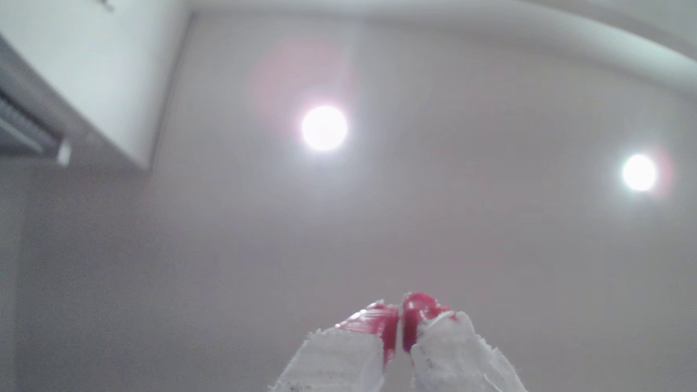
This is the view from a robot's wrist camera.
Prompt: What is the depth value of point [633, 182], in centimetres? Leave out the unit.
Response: 88.6

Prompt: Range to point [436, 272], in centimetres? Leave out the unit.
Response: 84.7

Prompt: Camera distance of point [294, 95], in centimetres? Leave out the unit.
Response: 90.0

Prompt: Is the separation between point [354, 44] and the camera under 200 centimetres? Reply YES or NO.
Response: YES

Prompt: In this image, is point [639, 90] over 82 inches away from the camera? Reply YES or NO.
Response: NO

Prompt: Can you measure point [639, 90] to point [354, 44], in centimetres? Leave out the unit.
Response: 66.9

